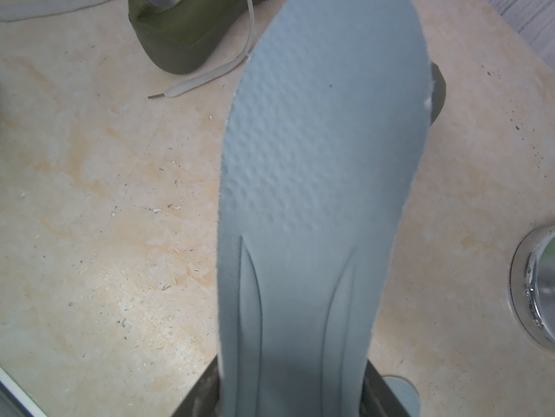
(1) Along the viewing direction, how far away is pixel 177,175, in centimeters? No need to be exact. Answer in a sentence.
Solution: The camera is separated from pixel 177,175 by 27 centimeters.
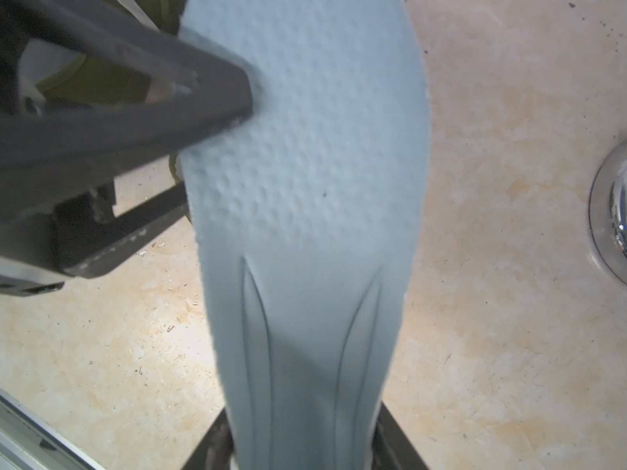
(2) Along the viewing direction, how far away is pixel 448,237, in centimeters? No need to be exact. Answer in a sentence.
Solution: The camera is separated from pixel 448,237 by 25 centimeters.
